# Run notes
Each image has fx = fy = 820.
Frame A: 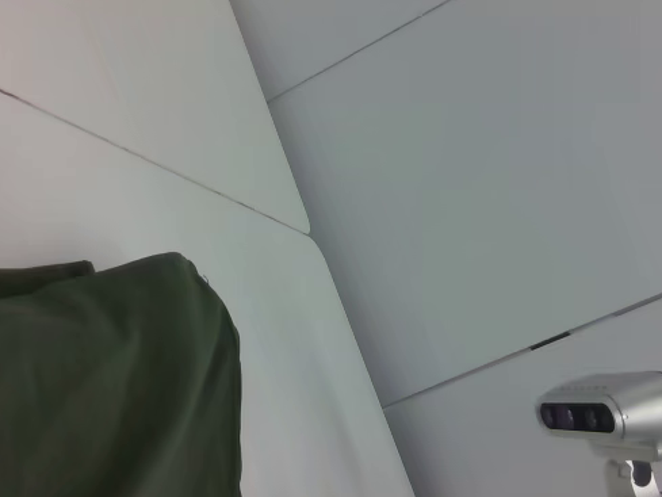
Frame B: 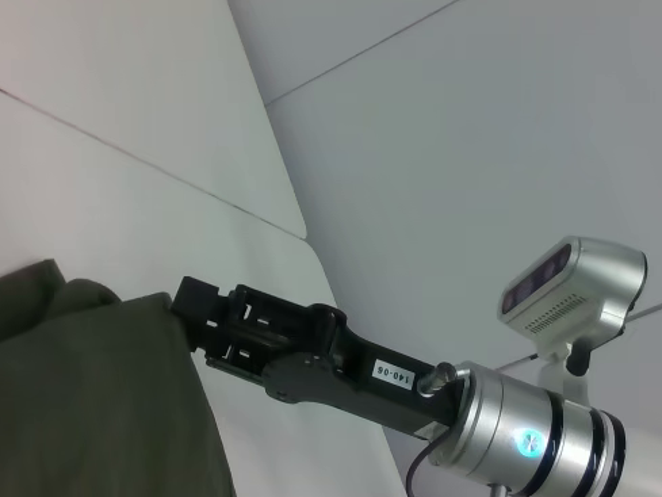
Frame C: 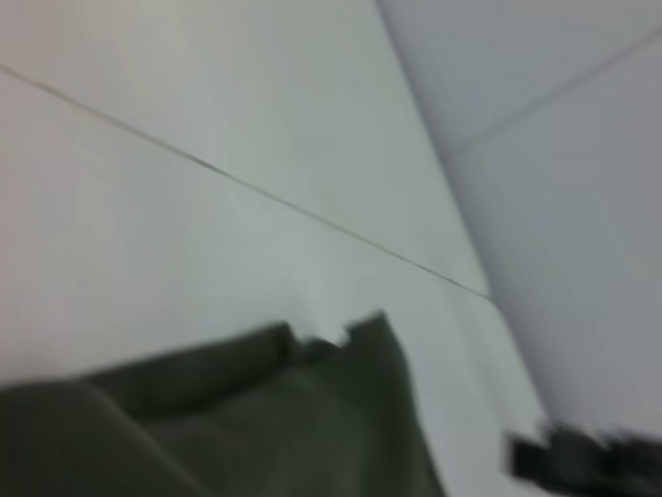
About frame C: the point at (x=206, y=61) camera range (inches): 21.0
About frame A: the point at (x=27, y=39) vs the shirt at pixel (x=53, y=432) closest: shirt at pixel (x=53, y=432)
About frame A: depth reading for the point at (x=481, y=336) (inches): 32.9
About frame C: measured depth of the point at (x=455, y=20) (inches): 37.3
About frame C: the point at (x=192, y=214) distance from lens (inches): 17.0
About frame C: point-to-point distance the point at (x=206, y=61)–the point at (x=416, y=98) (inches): 18.4
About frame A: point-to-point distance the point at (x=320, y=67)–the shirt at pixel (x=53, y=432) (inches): 28.0
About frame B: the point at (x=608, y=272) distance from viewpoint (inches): 18.1
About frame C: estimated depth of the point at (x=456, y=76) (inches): 36.9
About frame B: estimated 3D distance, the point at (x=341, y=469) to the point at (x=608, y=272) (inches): 12.1
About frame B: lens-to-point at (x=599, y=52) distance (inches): 32.1
